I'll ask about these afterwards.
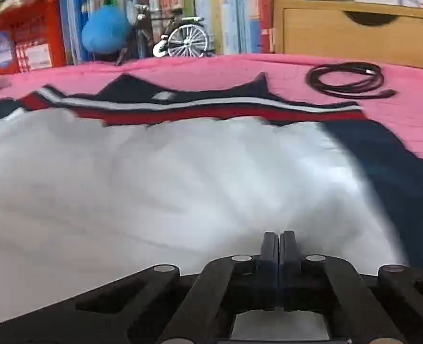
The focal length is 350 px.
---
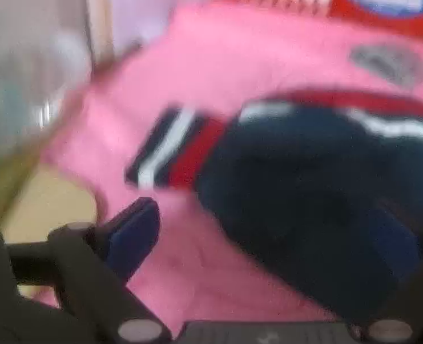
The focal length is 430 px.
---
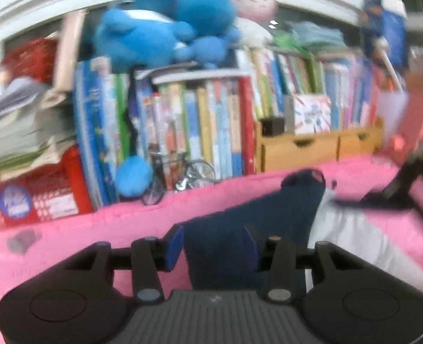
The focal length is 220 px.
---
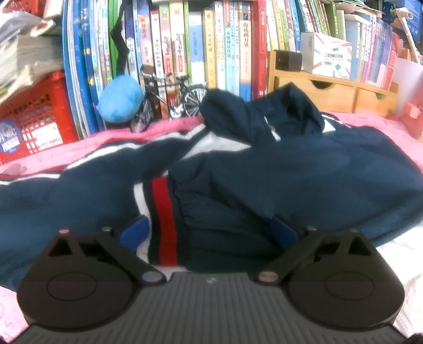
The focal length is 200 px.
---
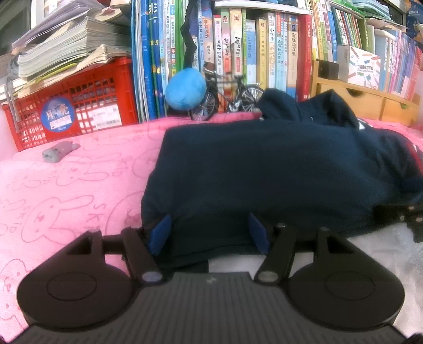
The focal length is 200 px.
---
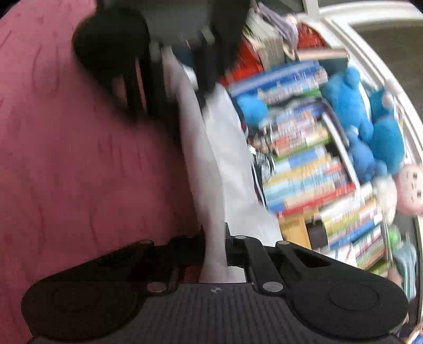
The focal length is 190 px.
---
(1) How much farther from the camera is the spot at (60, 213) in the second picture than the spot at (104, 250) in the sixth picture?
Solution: 12.2cm.
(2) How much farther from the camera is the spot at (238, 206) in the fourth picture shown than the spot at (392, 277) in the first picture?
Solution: 7.4cm.
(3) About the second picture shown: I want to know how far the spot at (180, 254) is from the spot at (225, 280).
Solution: ~2.4cm.
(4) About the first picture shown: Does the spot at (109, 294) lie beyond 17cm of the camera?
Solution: No.
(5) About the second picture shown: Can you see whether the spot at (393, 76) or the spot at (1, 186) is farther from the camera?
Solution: The spot at (393, 76).
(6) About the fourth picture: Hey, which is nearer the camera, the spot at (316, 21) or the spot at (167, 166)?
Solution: The spot at (167, 166).
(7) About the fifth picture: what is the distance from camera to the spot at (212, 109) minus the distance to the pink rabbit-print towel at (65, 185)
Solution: ~14.0cm.
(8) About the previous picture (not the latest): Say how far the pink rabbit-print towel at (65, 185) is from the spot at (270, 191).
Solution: ~24.6cm.
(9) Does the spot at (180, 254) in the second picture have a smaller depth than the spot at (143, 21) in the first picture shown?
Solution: Yes.
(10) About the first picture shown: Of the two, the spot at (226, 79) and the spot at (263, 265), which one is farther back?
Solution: The spot at (226, 79).
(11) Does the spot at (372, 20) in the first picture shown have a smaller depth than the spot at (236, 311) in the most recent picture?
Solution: No.
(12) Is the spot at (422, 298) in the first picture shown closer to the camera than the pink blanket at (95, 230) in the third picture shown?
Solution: Yes.
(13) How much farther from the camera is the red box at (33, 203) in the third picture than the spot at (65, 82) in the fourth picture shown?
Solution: 11.0cm.
